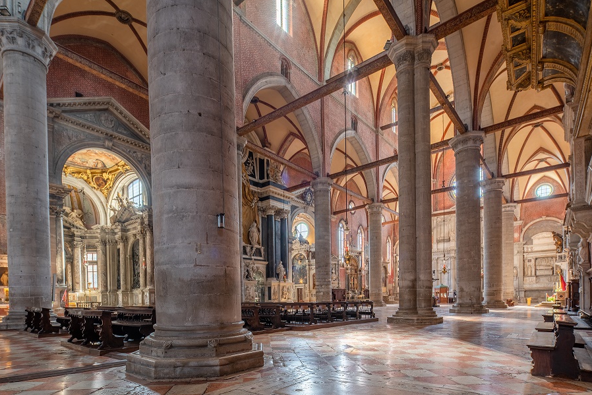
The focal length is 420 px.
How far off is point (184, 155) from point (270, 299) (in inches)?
912

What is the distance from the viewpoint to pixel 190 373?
4793 millimetres

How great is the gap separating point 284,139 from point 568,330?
81.2 feet

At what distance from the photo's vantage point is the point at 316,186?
73.3 ft

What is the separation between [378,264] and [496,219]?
7553 millimetres

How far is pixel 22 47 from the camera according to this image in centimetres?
1091

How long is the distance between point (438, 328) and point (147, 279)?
1789 cm

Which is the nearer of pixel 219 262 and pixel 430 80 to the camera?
pixel 219 262

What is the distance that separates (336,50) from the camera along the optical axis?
24.6 meters

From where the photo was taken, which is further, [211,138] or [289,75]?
[289,75]

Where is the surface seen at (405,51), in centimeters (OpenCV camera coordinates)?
(318, -425, 1234)

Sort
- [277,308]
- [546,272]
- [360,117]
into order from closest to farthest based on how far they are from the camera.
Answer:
[277,308]
[360,117]
[546,272]

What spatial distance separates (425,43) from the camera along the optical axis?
12.3m

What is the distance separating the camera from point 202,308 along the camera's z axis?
5061mm

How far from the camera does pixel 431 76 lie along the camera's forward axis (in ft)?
45.5

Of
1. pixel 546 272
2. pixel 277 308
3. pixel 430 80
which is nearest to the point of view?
pixel 277 308

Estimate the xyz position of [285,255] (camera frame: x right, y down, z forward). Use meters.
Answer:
(-0.76, 3.99, 29.01)

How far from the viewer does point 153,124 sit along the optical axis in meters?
5.40

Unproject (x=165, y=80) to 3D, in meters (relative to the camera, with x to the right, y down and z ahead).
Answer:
(-1.65, -1.49, 5.30)

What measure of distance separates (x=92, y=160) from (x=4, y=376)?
24049mm

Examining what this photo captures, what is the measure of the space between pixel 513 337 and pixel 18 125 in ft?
41.5

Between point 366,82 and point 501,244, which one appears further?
point 366,82

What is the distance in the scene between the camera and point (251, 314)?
10.2 meters
